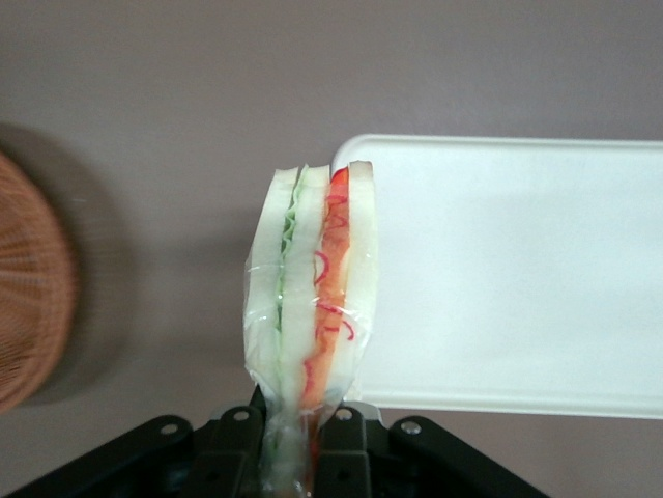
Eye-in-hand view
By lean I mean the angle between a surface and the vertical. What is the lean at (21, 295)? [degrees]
roughly 86 degrees
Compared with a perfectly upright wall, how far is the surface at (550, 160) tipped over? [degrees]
roughly 89 degrees
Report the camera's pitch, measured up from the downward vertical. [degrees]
roughly 10 degrees
